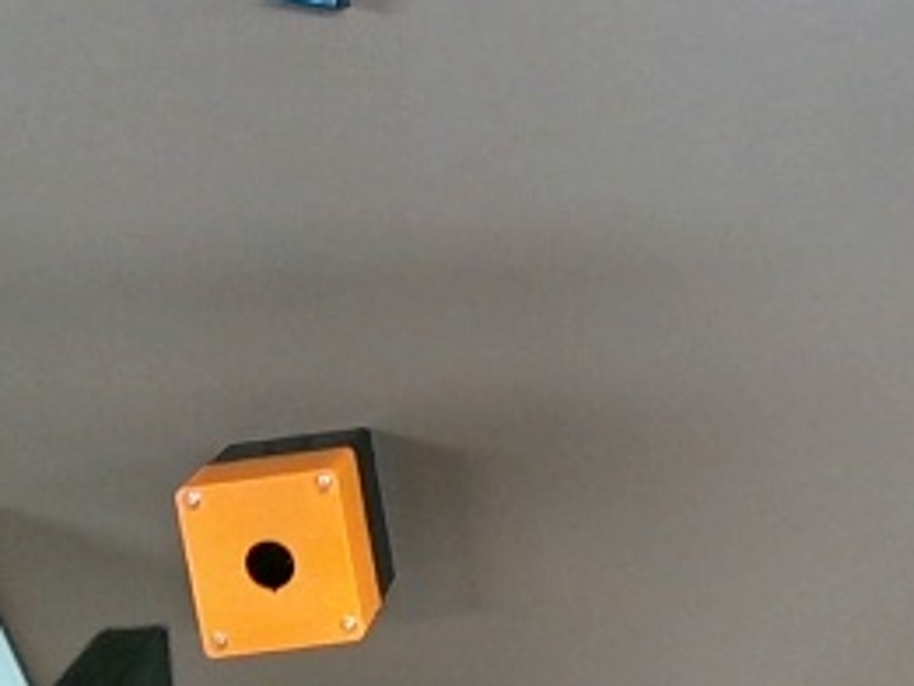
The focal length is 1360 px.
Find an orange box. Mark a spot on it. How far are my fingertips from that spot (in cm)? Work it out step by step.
Where the fingertips would meet: at (573, 645), depth ≈ 16.4 cm
Orange box: at (285, 533), depth ≈ 58.7 cm
Forward = object depth − fingertip depth = 58.7 − 16.4 = 42.3 cm
Right of the fingertips ≈ -15.3 cm
Down from the fingertips ≈ 10.6 cm
Total distance = √(forward² + right² + down²) = √(42.3² + (-15.3)² + 10.6²) = 46.2 cm
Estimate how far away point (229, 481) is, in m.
0.59
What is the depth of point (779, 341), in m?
0.64
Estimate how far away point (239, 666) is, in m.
0.66
